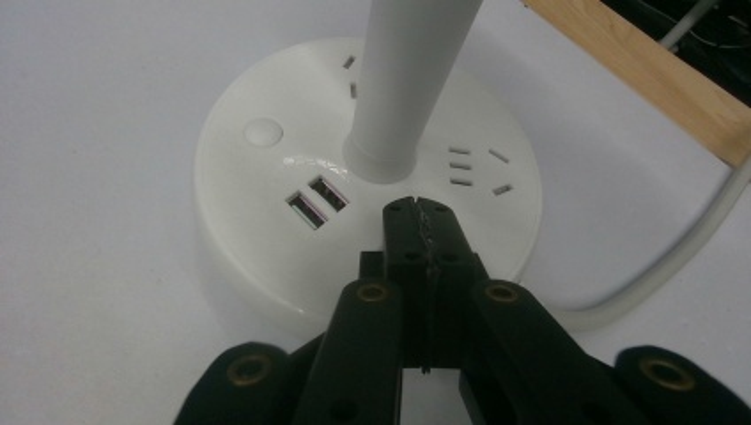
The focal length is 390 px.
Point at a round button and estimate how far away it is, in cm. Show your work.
Position in the image: (264, 133)
Edge pixels: (243, 132), (282, 132)
Apparent span = 282 - 243 = 39 px
True span ≈ 1.2 cm
Depth = focal length · true span / apparent span = 390 · 1.2 / 39 = 12.0 cm
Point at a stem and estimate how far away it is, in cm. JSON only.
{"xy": [417, 80], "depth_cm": 7.7}
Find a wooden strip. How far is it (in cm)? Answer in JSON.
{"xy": [638, 71], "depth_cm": 25.5}
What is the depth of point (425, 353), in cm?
7.1
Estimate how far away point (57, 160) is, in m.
0.139
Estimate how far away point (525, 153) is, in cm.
13.7
